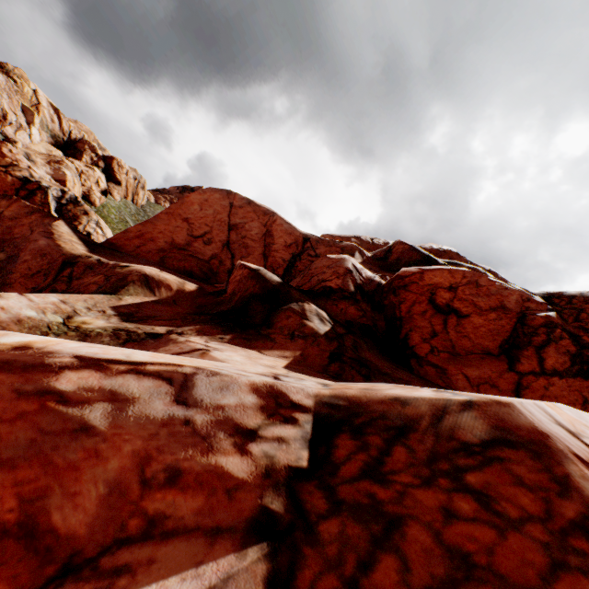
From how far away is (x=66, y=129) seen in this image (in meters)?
45.6

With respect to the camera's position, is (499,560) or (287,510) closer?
(499,560)

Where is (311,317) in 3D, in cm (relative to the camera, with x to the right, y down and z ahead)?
(72, 95, 1238)

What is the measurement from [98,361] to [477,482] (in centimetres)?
486

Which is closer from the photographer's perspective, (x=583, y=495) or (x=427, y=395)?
(x=583, y=495)

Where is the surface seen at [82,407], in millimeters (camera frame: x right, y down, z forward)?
(-2389, 1270, 3316)

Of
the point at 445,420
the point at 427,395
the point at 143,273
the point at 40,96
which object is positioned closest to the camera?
the point at 445,420

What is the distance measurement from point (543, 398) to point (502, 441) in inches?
399

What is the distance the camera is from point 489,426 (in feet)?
12.3

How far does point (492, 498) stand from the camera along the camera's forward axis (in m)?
2.97

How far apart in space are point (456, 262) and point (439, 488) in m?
26.6

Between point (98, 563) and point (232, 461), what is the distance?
1.38 m

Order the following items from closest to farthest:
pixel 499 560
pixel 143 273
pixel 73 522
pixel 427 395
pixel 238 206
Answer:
pixel 499 560 → pixel 73 522 → pixel 427 395 → pixel 143 273 → pixel 238 206

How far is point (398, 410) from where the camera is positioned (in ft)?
14.0

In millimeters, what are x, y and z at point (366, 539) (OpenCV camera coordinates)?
(701, 2381, 2859)

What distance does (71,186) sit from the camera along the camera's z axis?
35.8m

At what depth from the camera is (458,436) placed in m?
3.70

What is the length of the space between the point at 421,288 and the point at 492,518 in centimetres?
1165

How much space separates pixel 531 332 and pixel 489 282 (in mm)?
2592

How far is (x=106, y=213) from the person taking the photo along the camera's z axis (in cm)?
4247

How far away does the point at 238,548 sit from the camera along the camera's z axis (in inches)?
110

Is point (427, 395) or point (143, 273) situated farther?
point (143, 273)

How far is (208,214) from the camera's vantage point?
2628cm
